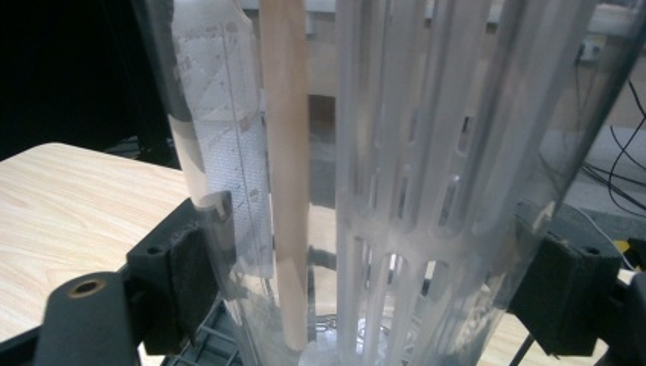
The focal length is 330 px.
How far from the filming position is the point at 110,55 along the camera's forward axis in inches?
45.48

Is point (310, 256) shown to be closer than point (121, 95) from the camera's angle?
Yes

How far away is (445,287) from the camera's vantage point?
0.068m

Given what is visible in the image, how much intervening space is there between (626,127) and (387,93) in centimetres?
159.5

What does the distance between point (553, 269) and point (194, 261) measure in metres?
0.077

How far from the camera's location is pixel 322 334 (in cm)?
7.8

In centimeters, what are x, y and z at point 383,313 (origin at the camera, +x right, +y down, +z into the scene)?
(1.3, 2.8, 7.2)

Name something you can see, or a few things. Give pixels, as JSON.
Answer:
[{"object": "clear wall", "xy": [427, 189]}]

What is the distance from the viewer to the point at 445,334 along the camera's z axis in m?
0.074

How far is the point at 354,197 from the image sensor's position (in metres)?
0.061

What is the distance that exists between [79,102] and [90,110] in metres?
0.045

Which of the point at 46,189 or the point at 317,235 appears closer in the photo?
the point at 317,235

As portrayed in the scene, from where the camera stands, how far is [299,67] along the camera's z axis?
52 mm

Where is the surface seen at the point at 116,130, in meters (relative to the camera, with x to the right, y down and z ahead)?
(-0.797, -0.203, 1.275)

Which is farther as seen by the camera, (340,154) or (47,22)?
(47,22)

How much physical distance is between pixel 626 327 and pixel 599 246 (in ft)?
0.049

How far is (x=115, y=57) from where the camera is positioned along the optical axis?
115.8 centimetres

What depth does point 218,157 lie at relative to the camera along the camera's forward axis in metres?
0.063
